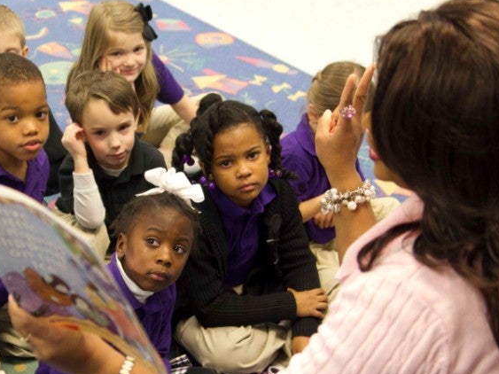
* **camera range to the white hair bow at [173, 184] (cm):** 228
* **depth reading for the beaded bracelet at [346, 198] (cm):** 189
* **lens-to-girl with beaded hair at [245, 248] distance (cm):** 250
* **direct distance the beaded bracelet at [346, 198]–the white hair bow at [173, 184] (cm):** 47
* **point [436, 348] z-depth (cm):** 151
